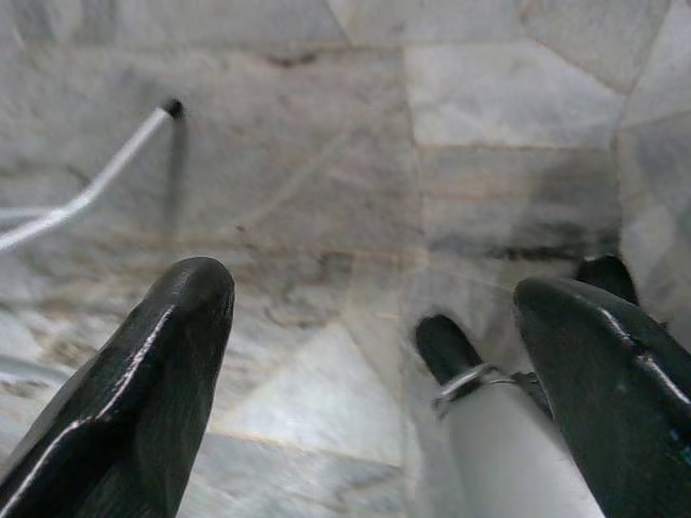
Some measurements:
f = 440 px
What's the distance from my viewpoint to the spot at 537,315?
about 9.3 centimetres
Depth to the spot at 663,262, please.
about 60.1 centimetres
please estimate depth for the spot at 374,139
about 66.4 centimetres
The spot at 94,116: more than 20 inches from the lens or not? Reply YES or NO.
YES
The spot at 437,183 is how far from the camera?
about 64.9 centimetres
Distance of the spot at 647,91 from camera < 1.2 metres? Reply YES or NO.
YES
